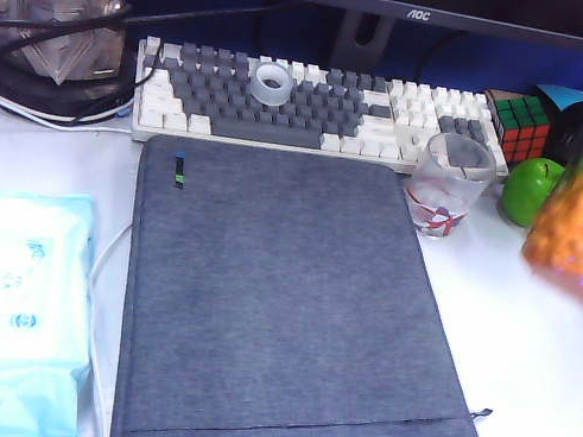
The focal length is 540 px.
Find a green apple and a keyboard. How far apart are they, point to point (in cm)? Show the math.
Green apple: at (530, 183), depth ≈ 63.5 cm
Keyboard: at (340, 113), depth ≈ 62.5 cm
Offset in the image plane ≈ 23.7 cm
Depth offset = 63.5 - 62.5 = 1.0 cm
Straight-line distance = √(offset in the image plane² + depth offset²) = √(23.7² + 1.0²) = 23.7 cm
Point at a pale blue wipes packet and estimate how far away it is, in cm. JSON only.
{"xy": [13, 249], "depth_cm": 39.2}
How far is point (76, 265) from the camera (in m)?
0.40
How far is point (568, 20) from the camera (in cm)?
58.2
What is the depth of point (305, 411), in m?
0.41
